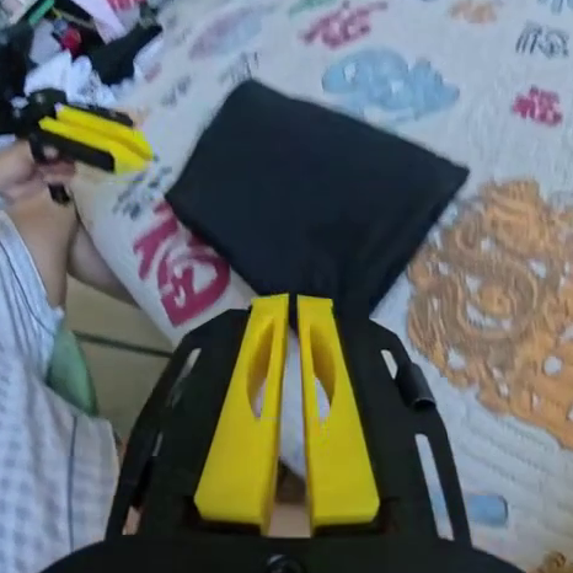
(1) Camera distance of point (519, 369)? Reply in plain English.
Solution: It's 18.6 centimeters away.
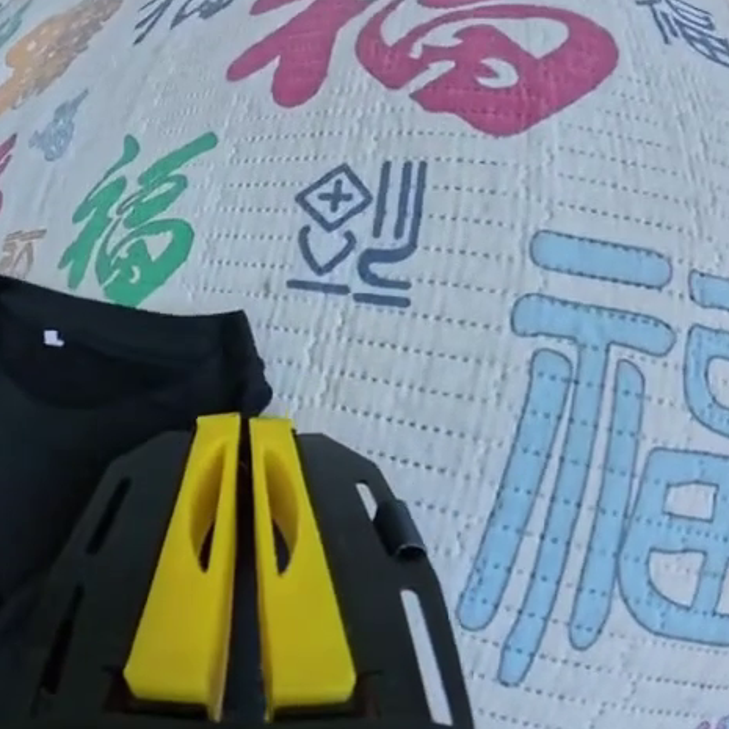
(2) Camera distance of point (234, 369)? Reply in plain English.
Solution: It's 17.6 centimeters away.
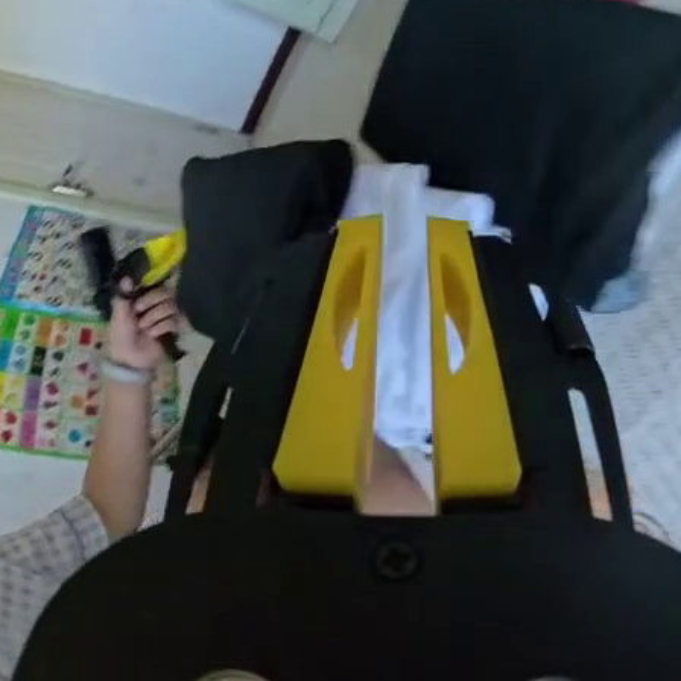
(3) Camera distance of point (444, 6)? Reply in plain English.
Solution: It's 25.6 centimeters away.
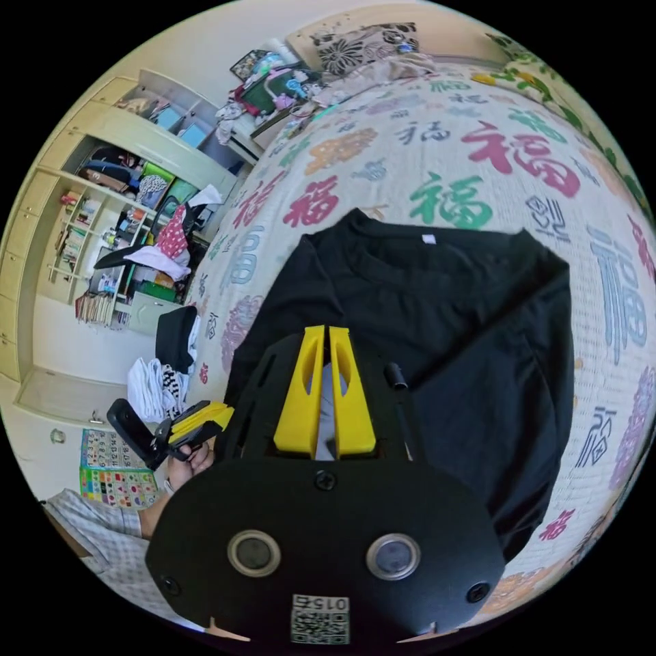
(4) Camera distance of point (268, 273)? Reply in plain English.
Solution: It's 32.9 centimeters away.
